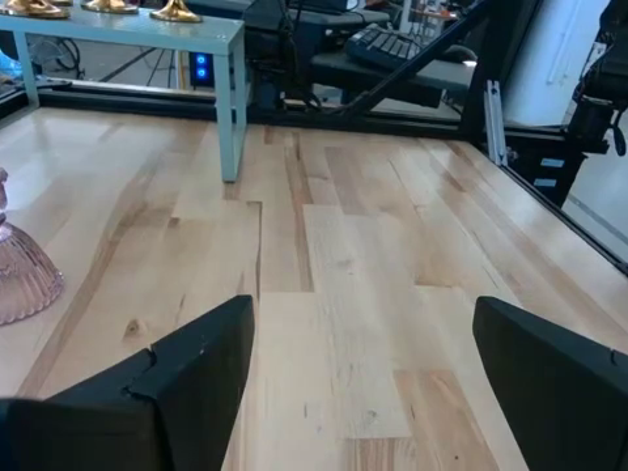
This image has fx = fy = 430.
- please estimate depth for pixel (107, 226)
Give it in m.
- 0.350 m
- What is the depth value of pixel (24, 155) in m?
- 0.459 m
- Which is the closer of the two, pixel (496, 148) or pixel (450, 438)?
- pixel (450, 438)
